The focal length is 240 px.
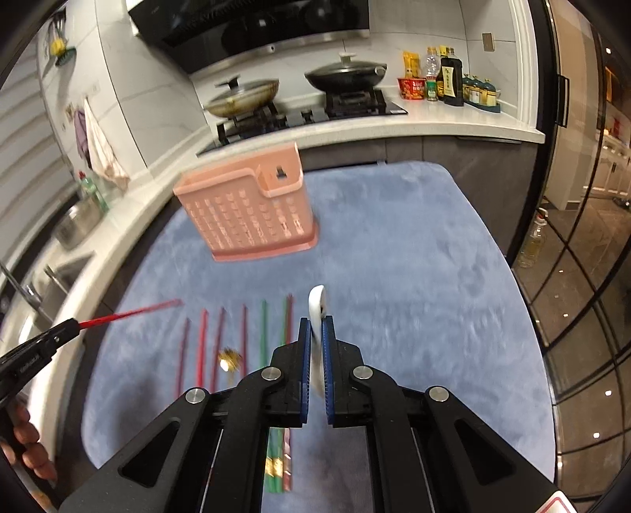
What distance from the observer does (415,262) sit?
310 millimetres

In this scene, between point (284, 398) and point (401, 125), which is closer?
point (284, 398)

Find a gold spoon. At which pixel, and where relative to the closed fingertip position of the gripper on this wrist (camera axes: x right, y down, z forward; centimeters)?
(229, 359), offset (-10.2, 7.2, 12.4)

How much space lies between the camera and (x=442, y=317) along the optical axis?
0.248 metres

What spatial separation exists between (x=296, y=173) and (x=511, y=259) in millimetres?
1210

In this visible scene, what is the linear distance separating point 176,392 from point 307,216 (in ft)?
0.985

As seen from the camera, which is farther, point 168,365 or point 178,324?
point 178,324

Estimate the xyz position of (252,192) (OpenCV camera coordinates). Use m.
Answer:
(-0.083, -0.093, 0.297)

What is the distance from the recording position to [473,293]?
25.6 cm

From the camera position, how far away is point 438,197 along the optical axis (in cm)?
39.4

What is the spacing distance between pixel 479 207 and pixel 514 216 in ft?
0.723

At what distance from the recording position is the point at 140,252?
20.75 inches

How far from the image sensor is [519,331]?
20.5cm

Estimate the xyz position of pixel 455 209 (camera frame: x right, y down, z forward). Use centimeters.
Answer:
(23.8, -9.5, 36.4)

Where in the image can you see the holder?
[249, 213]

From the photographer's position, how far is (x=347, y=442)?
182mm

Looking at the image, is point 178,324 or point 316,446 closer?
point 316,446

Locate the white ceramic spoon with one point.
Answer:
(318, 304)

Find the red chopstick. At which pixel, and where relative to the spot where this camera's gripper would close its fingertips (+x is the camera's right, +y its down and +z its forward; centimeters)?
[126,314], offset (-36.6, 5.7, 22.8)

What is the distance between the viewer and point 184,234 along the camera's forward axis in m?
0.487

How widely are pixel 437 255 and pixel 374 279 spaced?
0.099 meters
